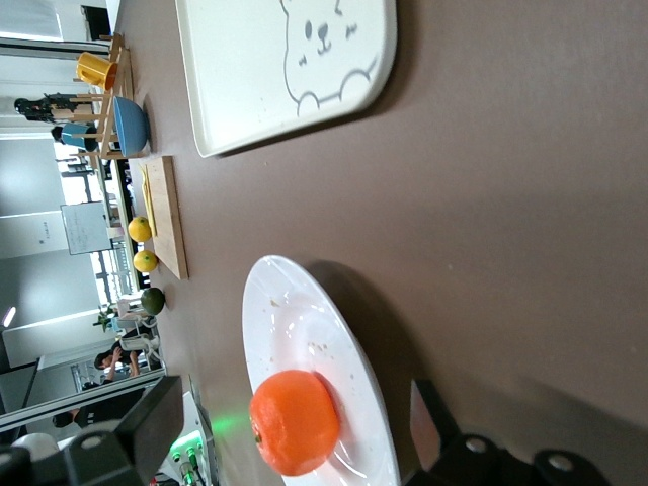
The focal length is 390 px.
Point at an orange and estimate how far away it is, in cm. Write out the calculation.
Pixel: (296, 424)
Endpoints: (255, 434), (334, 409)
Span in the image = √((334 - 255)² + (434 - 409)²) = 83 px
Actual span ≈ 6.2 cm
Depth = focal length × actual span / span in the image = 390 × 6.2 / 83 = 29.1 cm
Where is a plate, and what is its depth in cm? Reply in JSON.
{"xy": [296, 329], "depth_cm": 33.2}
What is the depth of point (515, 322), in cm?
16.1
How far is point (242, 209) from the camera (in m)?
0.42
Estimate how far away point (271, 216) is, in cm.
35.9
